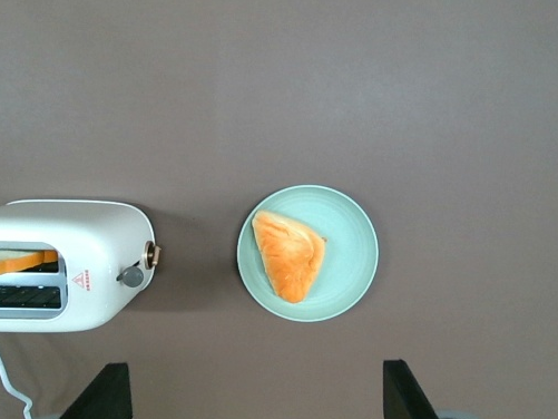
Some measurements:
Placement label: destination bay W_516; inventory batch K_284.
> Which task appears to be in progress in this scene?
Preparing toast
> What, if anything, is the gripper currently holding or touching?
The gripper is not holding or touching anything.
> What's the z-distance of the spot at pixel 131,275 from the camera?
0.495 meters
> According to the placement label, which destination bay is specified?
W_516
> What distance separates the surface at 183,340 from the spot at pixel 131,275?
0.199 meters
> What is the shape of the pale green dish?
Round
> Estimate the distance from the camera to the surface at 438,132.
0.601 meters
